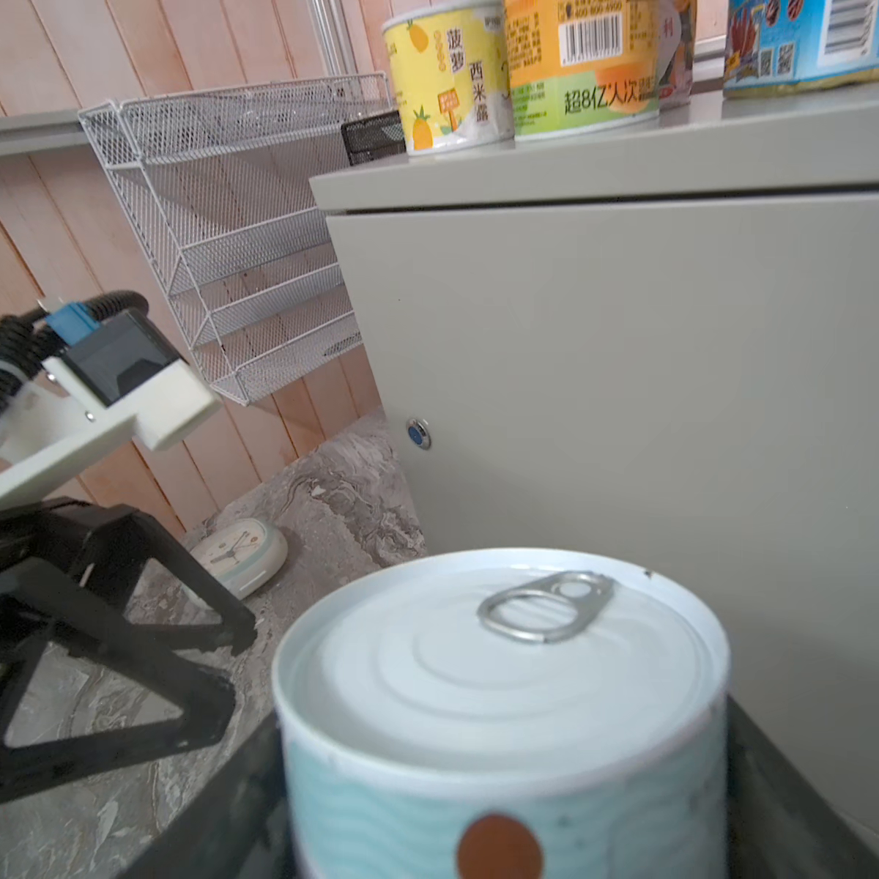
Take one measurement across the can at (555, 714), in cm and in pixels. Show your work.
Real span: about 6.1 cm
Edges: (278, 714), (724, 714)
Apparent span = 724 - 278 = 446 px
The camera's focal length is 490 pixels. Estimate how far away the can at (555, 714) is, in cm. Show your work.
Depth = focal length * real span / apparent span = 490 * 6.1 / 446 = 6.7 cm
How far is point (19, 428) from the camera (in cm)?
18.5
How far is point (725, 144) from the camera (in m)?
0.16
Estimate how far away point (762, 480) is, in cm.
21.1
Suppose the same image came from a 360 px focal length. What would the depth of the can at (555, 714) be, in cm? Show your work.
Depth = focal length * real span / apparent span = 360 * 6.1 / 446 = 4.9 cm
